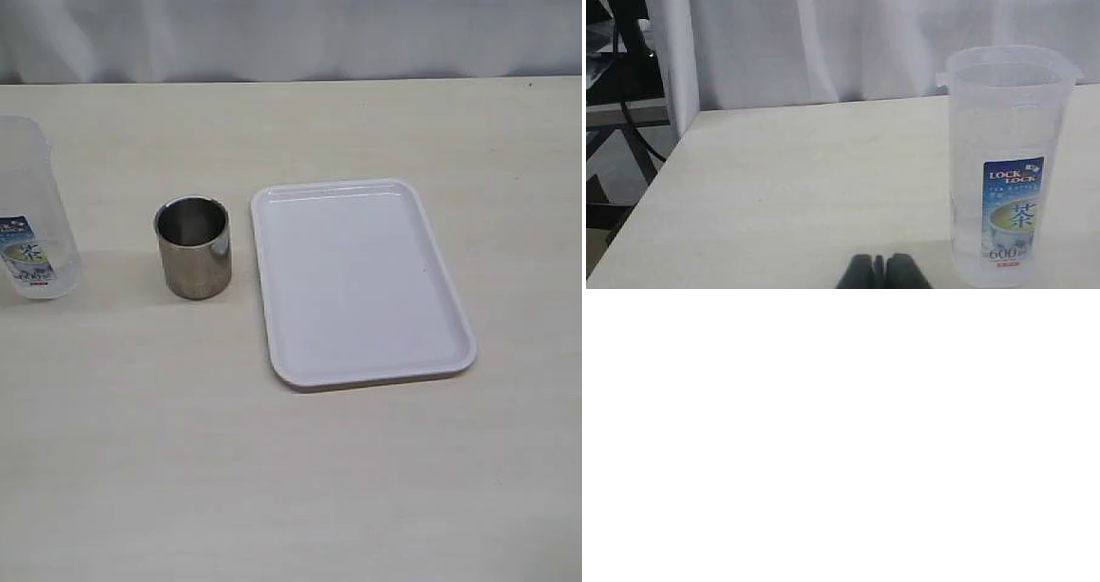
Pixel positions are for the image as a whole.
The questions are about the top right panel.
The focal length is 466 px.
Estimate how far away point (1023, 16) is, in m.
0.630
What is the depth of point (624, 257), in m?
0.418
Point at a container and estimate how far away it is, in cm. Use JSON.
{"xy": [1004, 163], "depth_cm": 29.7}
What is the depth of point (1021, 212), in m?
0.320
